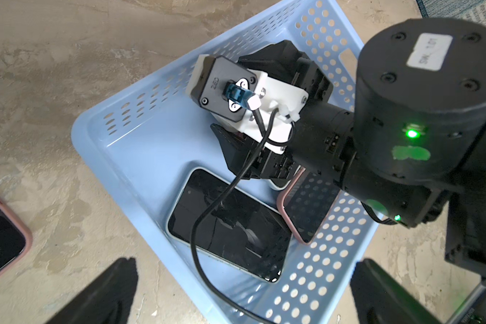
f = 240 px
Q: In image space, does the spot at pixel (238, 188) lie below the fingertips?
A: no
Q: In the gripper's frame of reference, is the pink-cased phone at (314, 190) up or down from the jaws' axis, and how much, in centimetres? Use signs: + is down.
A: 12
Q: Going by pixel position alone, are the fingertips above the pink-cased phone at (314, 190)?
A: no
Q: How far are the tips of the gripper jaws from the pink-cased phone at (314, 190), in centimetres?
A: 23
